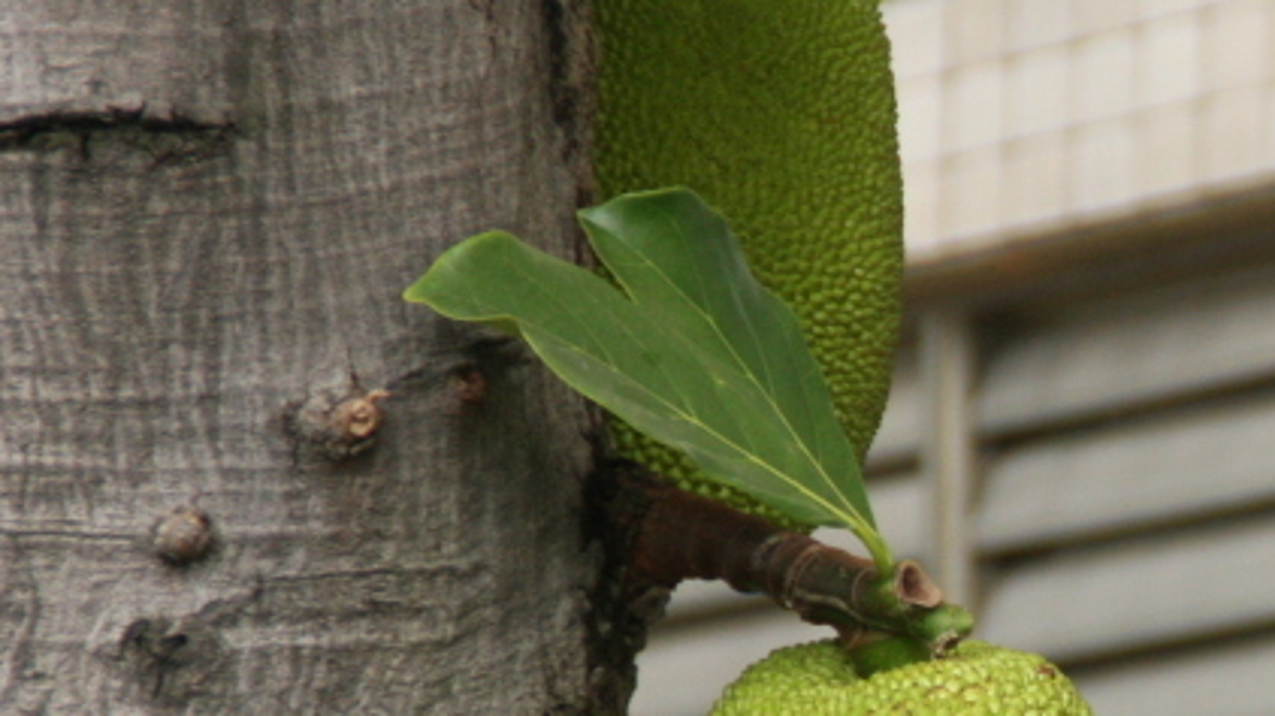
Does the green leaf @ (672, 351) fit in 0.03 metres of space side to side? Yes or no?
no
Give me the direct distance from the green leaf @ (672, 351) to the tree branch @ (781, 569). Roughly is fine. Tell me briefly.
The straight-line distance between the green leaf @ (672, 351) and the tree branch @ (781, 569) is 0.1 metres.
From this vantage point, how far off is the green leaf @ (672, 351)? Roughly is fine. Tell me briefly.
Measured from the camera, the green leaf @ (672, 351) is 1.5 metres away.
